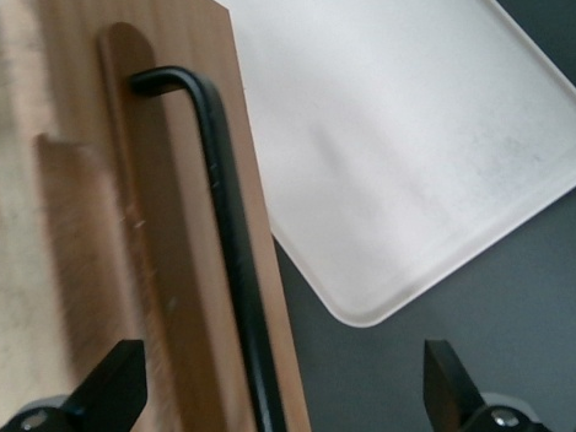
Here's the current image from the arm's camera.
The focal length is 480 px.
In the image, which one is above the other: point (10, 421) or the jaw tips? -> The jaw tips appear above point (10, 421) in the image.
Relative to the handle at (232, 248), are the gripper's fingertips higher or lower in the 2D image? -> In the 2D image, the gripper's fingertips appear lower than the handle at (232, 248).
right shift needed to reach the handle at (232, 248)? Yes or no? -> No
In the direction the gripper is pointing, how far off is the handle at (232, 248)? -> Looking down the gripper's axis, the fingertips are behind the handle at (232, 248) by 0.6 cm.
